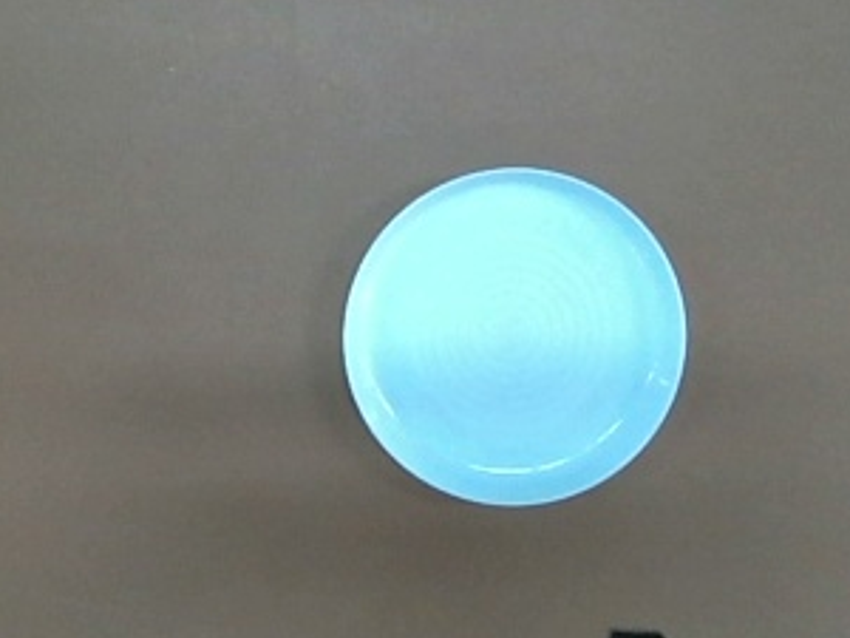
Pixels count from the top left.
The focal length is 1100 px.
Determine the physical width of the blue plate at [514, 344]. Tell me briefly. 0.183 meters
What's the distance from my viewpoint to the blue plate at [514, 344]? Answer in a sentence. The camera is 0.605 meters from the blue plate at [514, 344].
